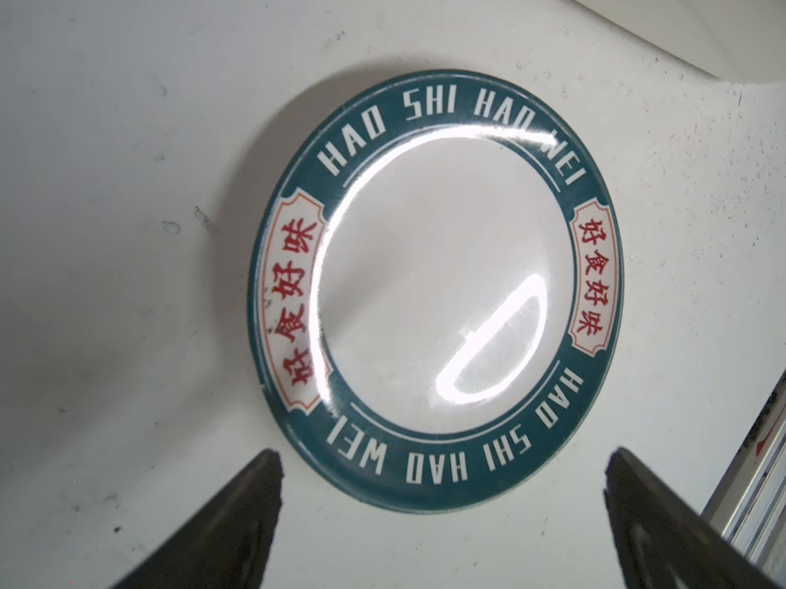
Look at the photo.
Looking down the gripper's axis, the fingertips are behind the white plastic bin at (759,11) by 12.3 centimeters.
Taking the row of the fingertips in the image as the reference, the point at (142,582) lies below it.
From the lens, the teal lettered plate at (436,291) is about 17.1 centimeters away.
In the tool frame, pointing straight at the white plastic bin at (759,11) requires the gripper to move up.
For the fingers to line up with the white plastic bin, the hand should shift 14.0 centimeters right.
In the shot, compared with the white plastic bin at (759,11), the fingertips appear lower.
